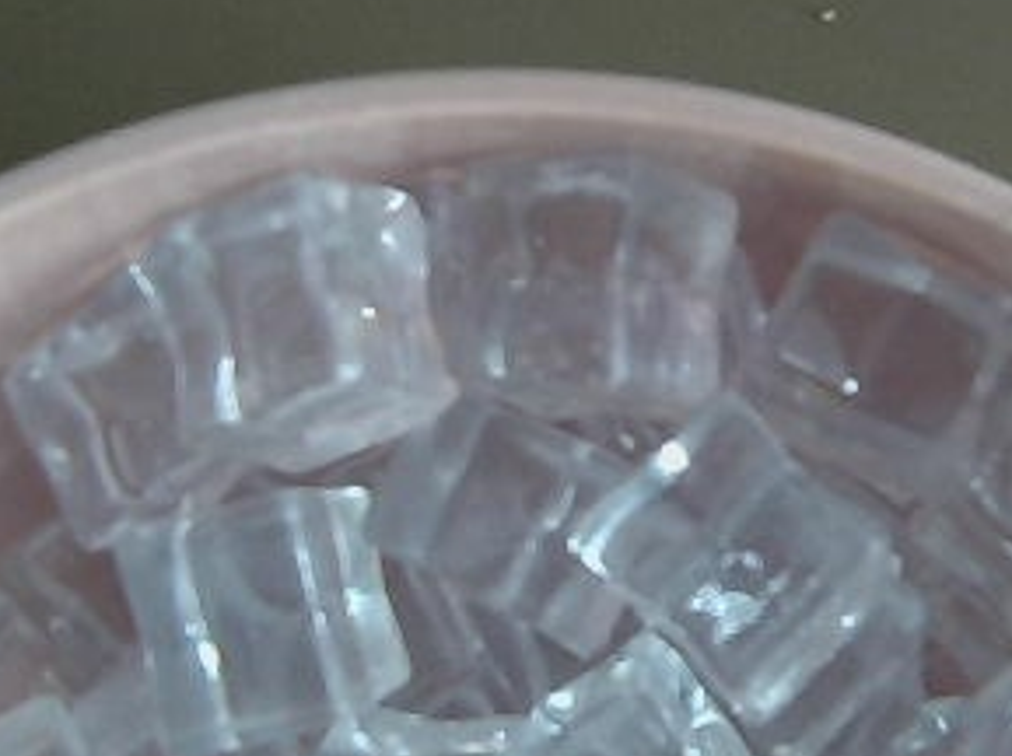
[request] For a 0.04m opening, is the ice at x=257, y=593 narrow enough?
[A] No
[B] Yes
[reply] B
